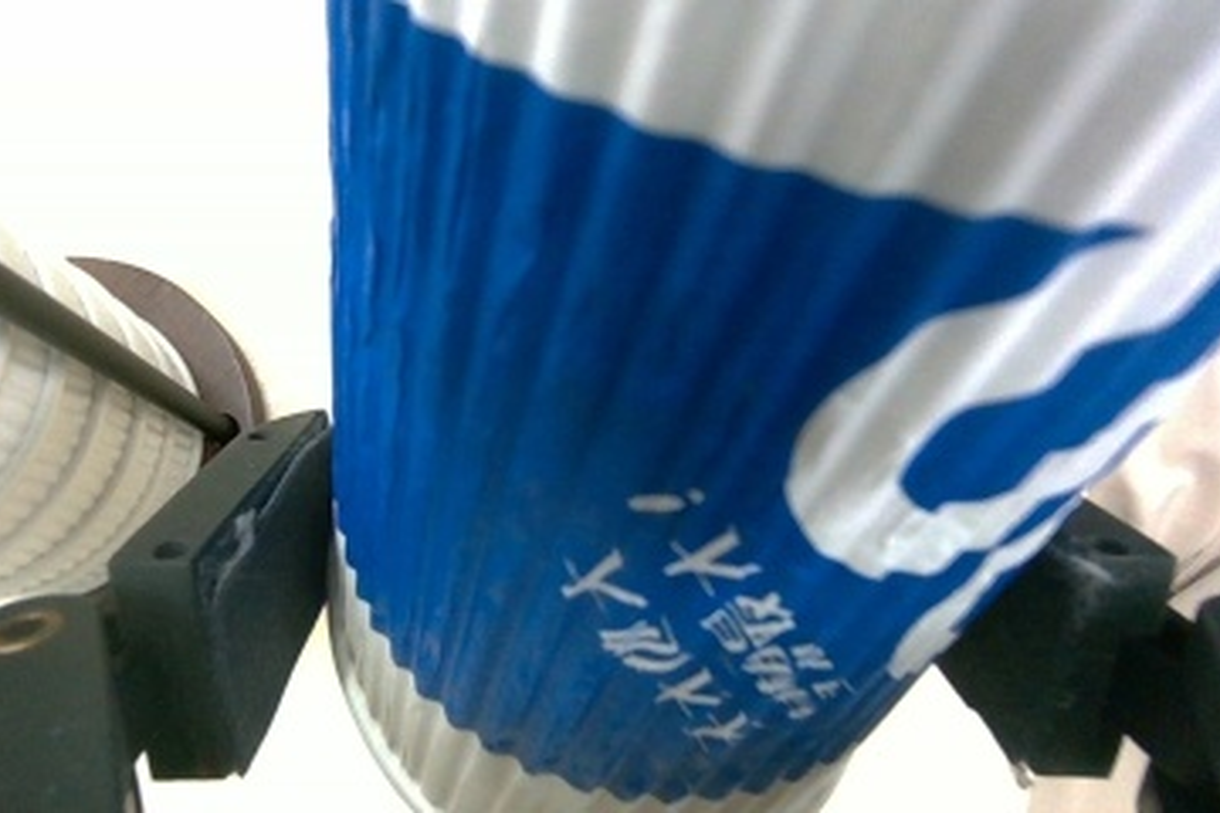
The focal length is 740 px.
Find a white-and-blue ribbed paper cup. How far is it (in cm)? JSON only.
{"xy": [791, 262], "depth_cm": 4.1}
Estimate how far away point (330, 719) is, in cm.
18.1
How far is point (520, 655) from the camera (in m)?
0.063
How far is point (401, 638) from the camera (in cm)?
7.1
